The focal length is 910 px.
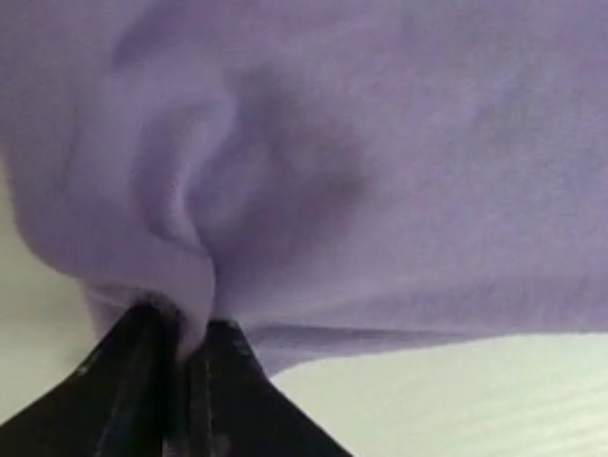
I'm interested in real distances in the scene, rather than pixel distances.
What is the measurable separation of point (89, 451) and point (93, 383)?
2.1 cm

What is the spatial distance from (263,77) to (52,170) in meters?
0.036

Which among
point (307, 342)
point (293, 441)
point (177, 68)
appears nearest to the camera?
point (293, 441)

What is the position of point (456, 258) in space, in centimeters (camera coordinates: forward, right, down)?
(15.1, 2.4, 0.5)

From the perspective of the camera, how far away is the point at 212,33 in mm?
131

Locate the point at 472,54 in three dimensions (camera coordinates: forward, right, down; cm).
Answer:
(13.6, 2.4, -2.5)

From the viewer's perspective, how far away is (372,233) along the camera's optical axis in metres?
0.146

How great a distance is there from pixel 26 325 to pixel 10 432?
0.067 m

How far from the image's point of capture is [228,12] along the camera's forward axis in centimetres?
13.0

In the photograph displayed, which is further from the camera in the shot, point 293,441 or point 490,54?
point 490,54

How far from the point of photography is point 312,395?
167 mm

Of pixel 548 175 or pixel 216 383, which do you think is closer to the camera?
pixel 216 383

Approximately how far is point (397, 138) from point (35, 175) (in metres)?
0.056

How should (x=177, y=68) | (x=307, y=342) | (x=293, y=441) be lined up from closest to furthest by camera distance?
(x=293, y=441) → (x=177, y=68) → (x=307, y=342)

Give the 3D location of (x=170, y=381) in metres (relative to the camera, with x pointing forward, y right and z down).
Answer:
(0.138, -0.021, 0.024)

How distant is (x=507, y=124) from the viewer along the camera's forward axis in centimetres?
14.0

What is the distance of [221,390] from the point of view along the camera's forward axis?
10.2cm

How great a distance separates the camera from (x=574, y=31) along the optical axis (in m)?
0.136

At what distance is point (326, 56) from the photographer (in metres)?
0.134

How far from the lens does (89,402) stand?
3.85 inches
